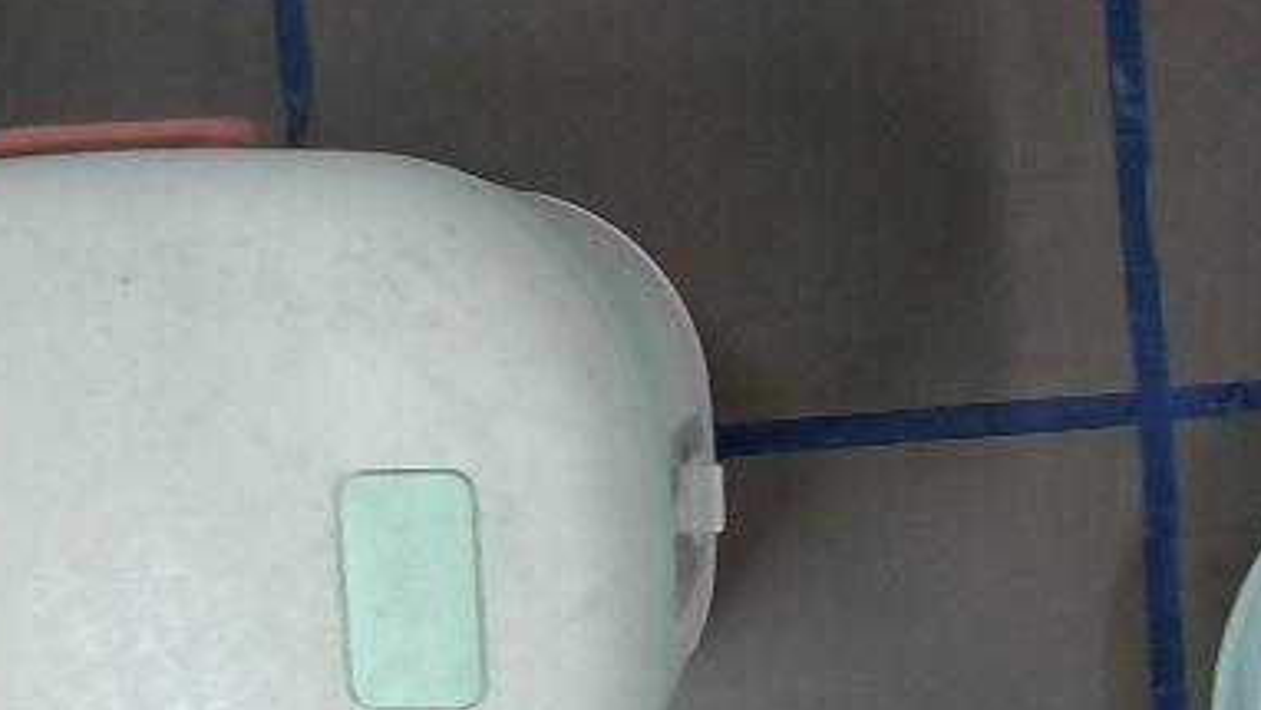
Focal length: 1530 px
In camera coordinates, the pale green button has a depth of 0.282 meters.
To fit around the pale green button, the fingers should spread 0.025 meters.
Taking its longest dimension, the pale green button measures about 0.044 meters.
